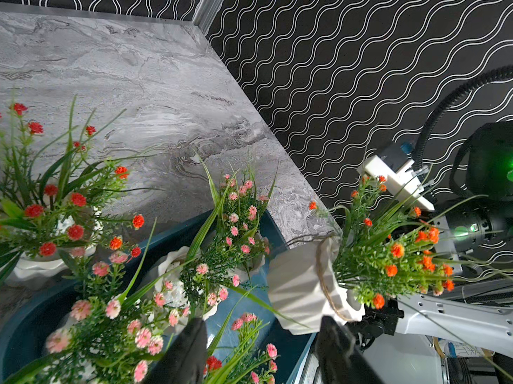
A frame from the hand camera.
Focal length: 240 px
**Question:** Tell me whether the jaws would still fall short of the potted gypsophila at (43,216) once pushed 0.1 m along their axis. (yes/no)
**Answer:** no

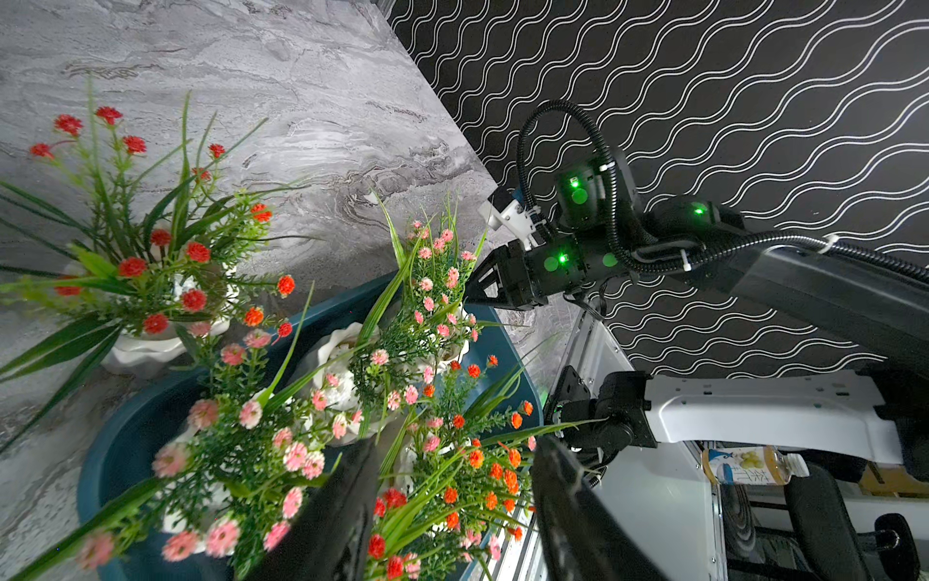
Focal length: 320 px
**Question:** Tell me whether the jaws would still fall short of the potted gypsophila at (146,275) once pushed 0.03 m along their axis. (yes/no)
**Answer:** yes

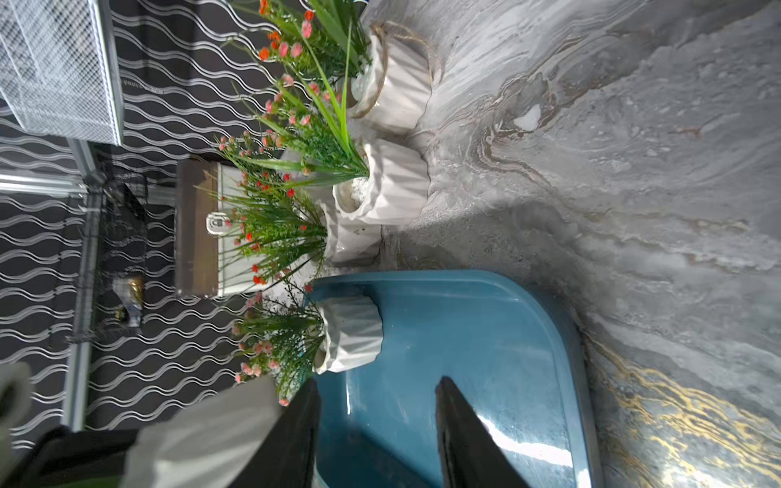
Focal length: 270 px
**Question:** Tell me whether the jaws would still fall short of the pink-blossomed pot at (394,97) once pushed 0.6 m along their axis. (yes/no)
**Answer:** no

